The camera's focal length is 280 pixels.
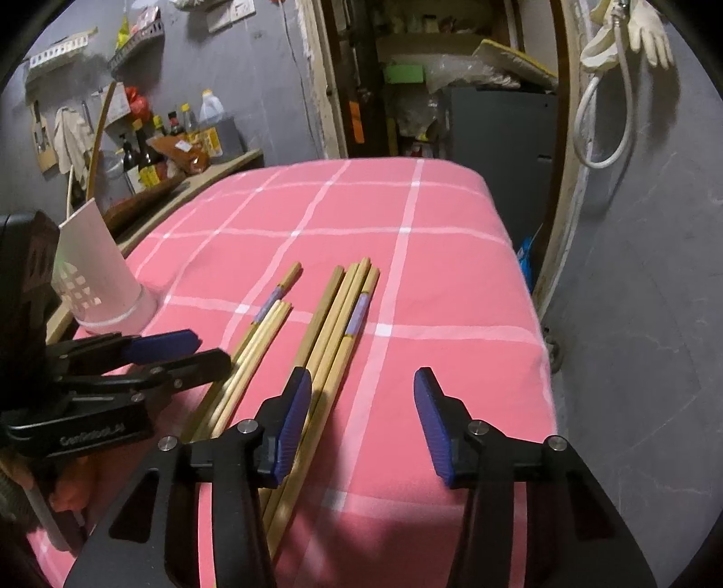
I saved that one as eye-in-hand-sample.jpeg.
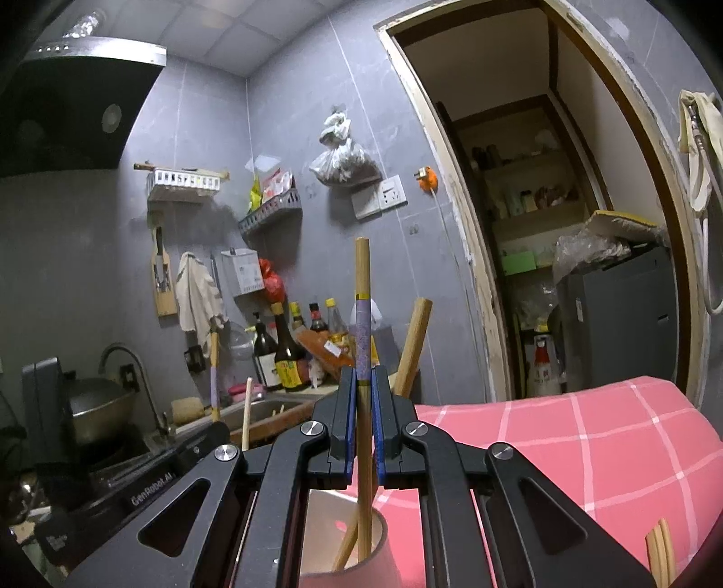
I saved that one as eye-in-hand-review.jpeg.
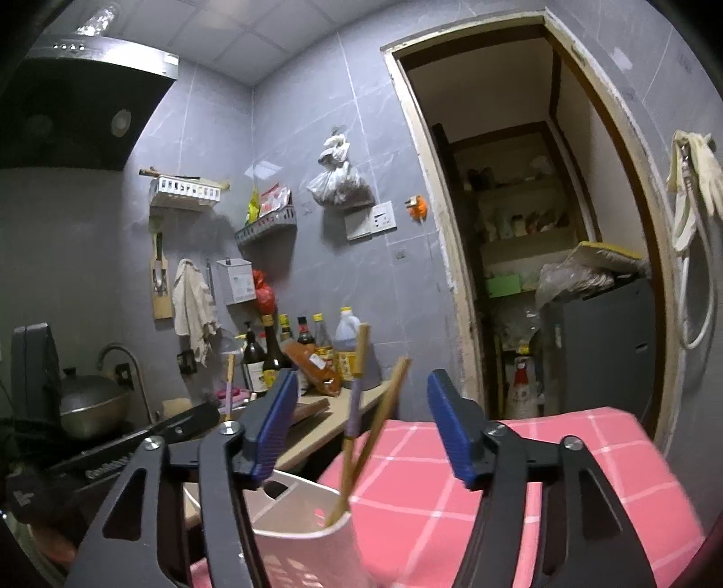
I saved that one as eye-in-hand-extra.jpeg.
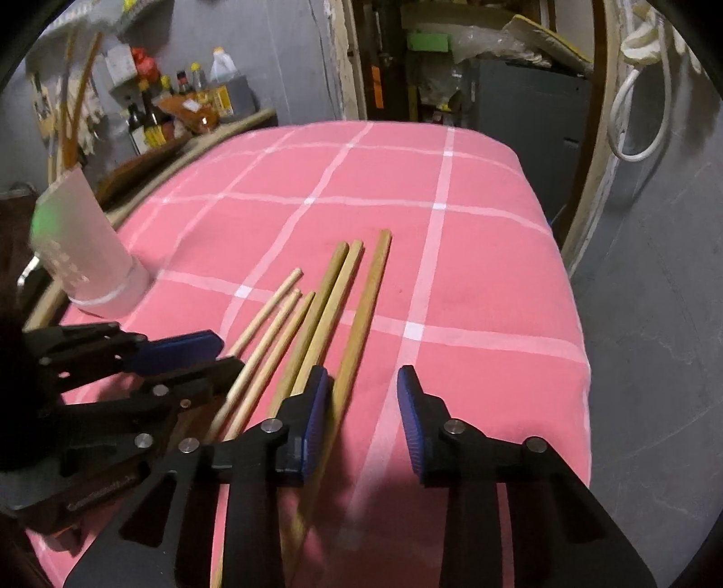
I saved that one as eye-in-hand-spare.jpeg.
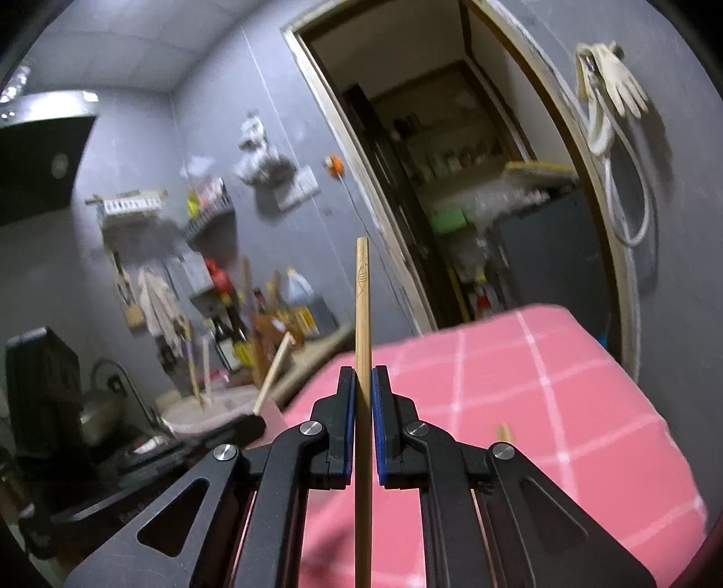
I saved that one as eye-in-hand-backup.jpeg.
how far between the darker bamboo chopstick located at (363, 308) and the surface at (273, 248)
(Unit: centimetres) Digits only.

92.4

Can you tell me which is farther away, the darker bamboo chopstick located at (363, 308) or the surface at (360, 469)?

darker bamboo chopstick located at (363, 308)

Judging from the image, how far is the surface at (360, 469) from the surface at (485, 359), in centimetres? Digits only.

31.1

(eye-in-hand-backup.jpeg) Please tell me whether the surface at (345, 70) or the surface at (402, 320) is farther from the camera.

surface at (345, 70)

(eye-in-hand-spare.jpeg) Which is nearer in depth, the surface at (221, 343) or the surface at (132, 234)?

surface at (221, 343)

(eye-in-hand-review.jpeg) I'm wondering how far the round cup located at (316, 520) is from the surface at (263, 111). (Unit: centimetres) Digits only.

143.3

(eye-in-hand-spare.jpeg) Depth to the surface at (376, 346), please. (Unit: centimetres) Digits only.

13.6

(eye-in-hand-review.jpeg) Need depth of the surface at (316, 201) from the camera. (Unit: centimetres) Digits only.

91.9

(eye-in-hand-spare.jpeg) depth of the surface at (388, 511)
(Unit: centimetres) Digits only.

8.5

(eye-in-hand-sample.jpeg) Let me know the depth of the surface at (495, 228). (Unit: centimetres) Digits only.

23.4

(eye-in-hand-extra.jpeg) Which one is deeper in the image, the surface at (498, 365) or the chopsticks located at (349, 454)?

surface at (498, 365)

